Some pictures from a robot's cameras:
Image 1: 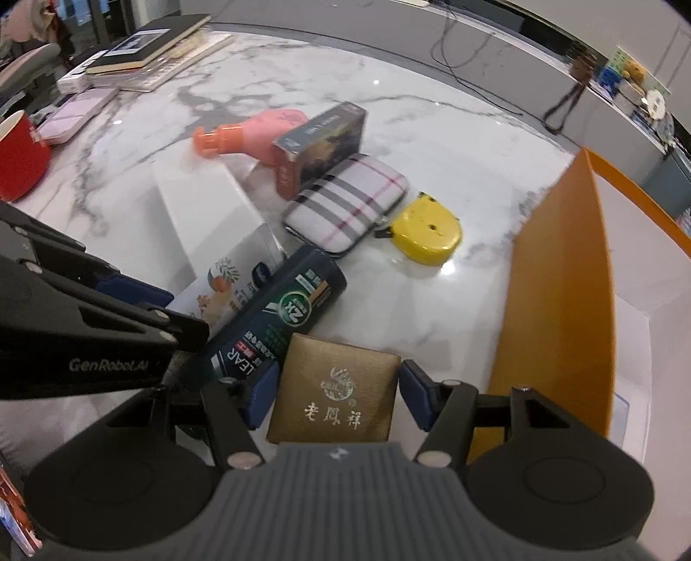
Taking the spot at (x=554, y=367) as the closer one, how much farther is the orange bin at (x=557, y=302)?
2cm
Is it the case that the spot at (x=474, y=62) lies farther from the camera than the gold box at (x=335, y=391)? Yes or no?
yes
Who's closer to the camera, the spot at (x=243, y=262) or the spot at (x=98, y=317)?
the spot at (x=98, y=317)
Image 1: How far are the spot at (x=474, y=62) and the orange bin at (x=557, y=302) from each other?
158cm
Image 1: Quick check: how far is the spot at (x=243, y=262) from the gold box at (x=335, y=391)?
10cm
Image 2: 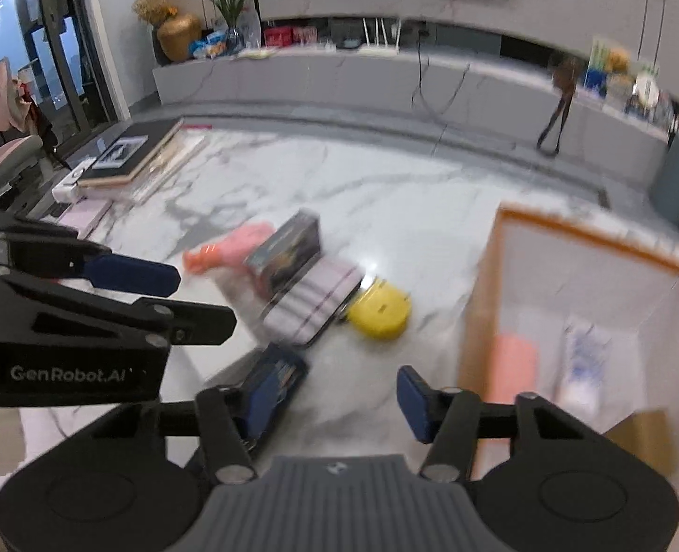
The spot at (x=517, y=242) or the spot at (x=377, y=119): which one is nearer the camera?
the spot at (x=517, y=242)
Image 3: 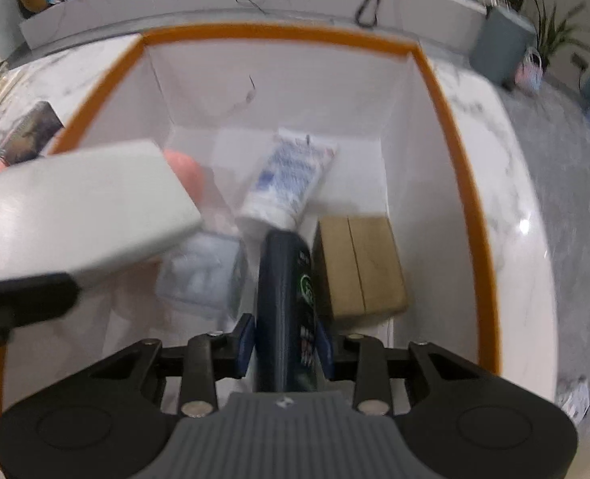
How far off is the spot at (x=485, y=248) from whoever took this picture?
11cm
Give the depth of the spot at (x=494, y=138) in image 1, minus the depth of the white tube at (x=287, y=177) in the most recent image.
12cm
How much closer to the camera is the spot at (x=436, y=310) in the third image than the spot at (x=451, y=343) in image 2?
17cm
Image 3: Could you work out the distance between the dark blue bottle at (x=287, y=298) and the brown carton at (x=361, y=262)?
5cm
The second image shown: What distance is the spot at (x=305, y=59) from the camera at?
160cm
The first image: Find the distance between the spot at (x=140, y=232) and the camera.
24cm
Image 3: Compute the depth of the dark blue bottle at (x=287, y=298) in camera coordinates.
14cm
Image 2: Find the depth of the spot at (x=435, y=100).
149cm
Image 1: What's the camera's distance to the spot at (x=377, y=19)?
119cm
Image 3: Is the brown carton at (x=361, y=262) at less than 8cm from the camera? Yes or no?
no
